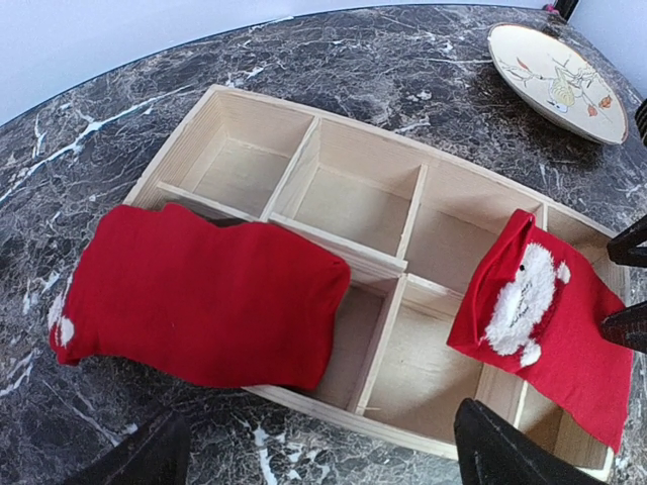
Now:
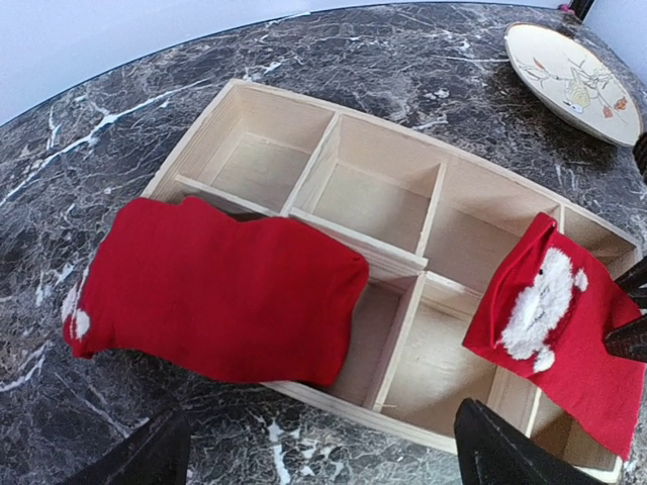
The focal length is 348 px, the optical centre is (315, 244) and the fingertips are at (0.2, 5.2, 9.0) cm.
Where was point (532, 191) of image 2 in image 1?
[514, 191]
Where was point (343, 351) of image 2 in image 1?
[325, 355]
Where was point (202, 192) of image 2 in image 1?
[183, 198]
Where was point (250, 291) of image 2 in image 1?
[229, 296]
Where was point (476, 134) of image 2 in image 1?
[459, 136]
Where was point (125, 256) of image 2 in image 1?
[107, 262]
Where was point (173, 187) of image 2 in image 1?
[155, 194]
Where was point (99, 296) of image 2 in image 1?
[82, 303]
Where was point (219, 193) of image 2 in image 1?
[200, 199]
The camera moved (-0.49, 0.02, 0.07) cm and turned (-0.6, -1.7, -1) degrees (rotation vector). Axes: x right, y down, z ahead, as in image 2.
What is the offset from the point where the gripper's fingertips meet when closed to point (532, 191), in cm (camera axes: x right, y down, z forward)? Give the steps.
In image 1: (514, 191)
Lens distortion: too large to triangulate
Estimated depth ≈ 18.1 cm
Right of the camera ≈ 13.2 cm
Down from the camera ≈ -3.2 cm
From the fingertips = (right, down, depth) − fingertips = (13.2, -3.2, 18.1) − (0.2, 5.2, 9.0) = (13.0, -8.4, 9.1) cm
Between the fingers? no
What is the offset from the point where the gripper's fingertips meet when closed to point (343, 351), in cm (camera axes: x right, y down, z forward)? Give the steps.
In image 1: (325, 355)
Lens distortion: small
With the camera's turn undone = (325, 355) rotated by (0.6, 1.7, 1) degrees = (333, 351)
Disparity in x = 333 − 343 = -10 px
Pixels from centre = 333 − 315 = 18 px
Depth = (focal length × move right − pixels from centre × move ahead) / disparity = (348 × (-0.49) − 18 × 0.07) / (-10) = (-170.52 − 1.26) / (-10) = -171.78 / (-10) = 17.2 cm
Right of the camera ≈ 1.4 cm
Down from the camera ≈ 5.5 cm
From the fingertips = (right, down, depth) − fingertips = (1.4, 5.5, 17.2) − (0.2, 5.2, 9.0) = (1.2, 0.3, 8.2) cm
Between the fingers? no
